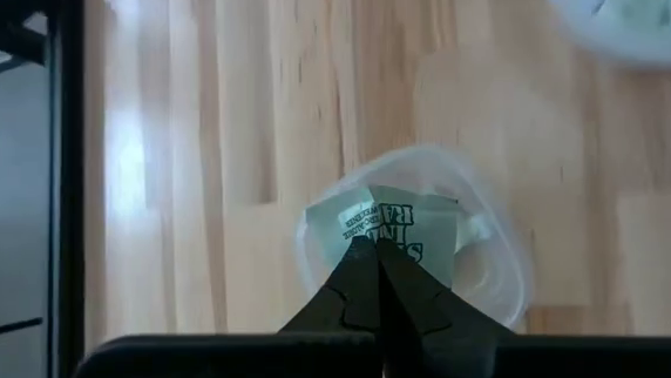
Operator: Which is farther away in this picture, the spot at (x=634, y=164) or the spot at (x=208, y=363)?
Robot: spot at (x=634, y=164)
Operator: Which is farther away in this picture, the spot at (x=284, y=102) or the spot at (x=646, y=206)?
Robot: spot at (x=284, y=102)
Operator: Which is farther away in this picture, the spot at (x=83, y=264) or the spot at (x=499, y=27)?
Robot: spot at (x=83, y=264)
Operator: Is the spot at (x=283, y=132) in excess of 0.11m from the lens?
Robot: yep
